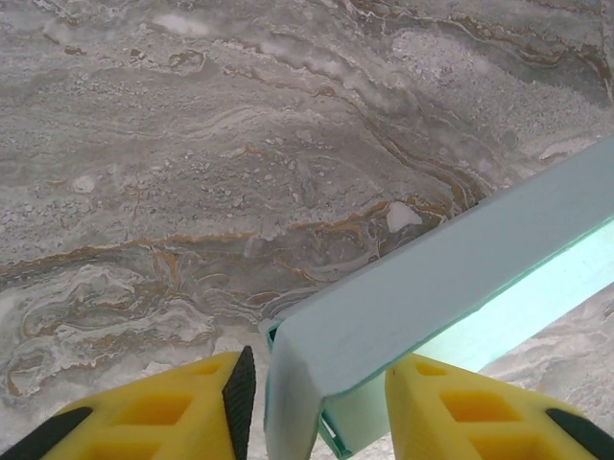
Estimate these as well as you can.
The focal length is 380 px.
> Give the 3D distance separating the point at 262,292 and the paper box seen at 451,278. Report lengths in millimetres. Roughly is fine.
132 mm
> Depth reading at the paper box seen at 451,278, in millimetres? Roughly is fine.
90 mm
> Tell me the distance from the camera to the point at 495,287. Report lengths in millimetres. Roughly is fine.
83 mm
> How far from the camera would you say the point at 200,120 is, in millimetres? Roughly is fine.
220 mm
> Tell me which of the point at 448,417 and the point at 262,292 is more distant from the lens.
the point at 262,292
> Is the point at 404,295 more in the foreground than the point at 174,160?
yes
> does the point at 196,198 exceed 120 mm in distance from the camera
yes
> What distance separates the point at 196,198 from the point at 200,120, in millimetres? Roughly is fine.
48 mm
